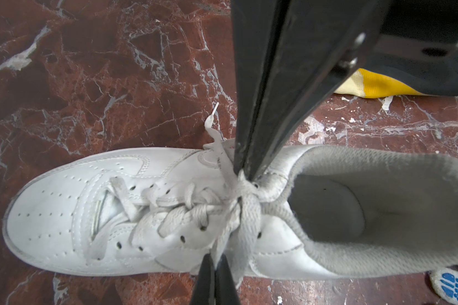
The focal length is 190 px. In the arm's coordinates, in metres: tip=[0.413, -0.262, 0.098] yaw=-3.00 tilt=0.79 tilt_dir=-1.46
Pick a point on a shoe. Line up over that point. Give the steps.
Shoe: at (66, 205)
Spot straight below the gripper: (210, 247)
Gap right in the picture ≈ -0.095 m
Gap up in the picture ≈ 0.030 m
Picture right, in the arm's axes = (cos(yaw), sin(yaw)) = (cos(-3.00), sin(-3.00)) = (-0.990, -0.141)
Picture up, in the arm's axes = (-sin(yaw), cos(yaw)) = (0.141, -0.990)
Move = gap right × picture right + gap up × picture up = -0.095 × (-0.990, -0.141) + 0.030 × (0.141, -0.990) = (0.098, -0.016) m
Goal = tip + move = (0.413, -0.262) + (0.098, -0.016) = (0.511, -0.278) m
Length of the move = √(0.098² + (-0.016)²) = 0.099 m
Already lined up (within 0.02 m)? 0.099 ≥ 0.02, so no
